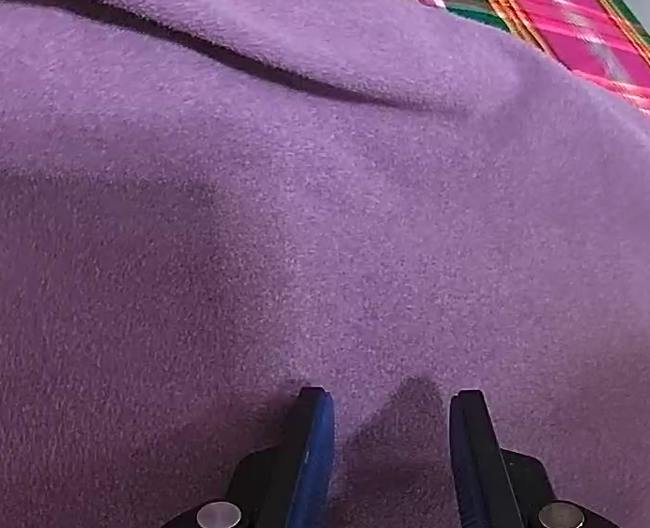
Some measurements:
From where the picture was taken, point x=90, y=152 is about 120 mm away.
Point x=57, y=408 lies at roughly 102 mm from the camera.
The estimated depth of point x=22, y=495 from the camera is 92 mm.
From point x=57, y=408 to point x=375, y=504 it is 67 mm.
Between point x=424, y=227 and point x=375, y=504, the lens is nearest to point x=375, y=504.
